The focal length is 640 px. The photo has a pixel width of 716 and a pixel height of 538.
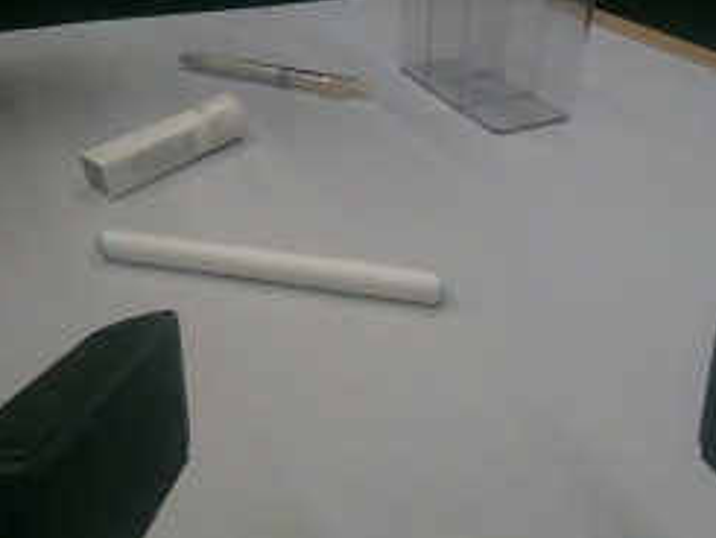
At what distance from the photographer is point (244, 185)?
326 millimetres

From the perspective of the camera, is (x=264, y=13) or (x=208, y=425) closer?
(x=208, y=425)

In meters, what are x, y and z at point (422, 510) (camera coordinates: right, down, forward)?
(0.018, 0.068, 0.176)

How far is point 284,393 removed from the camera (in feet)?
0.696

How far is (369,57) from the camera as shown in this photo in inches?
19.23

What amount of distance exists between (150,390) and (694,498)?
16.6 cm

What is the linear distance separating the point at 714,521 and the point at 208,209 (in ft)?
0.790

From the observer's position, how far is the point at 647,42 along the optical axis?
58.6 cm

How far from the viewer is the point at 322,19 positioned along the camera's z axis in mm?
565

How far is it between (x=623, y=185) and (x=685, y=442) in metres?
0.172

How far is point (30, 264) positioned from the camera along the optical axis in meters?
0.270

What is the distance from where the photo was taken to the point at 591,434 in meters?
0.198

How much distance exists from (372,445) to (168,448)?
117mm

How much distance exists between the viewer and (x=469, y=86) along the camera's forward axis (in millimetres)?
388

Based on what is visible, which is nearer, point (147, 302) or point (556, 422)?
point (556, 422)

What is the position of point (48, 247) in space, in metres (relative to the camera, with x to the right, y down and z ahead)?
(-0.135, -0.009, 0.281)

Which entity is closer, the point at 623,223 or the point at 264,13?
the point at 623,223

